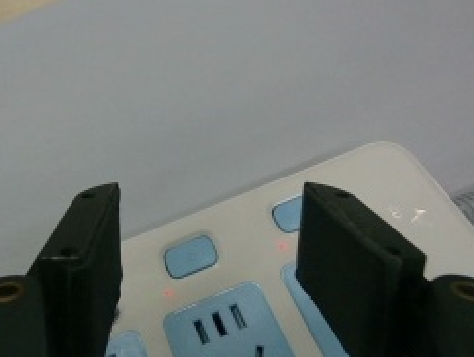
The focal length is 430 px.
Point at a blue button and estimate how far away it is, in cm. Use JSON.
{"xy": [192, 255], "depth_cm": 14.9}
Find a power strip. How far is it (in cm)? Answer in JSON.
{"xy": [226, 352], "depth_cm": 13.2}
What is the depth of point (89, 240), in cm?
7.9
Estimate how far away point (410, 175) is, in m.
0.156
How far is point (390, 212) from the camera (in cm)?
14.9
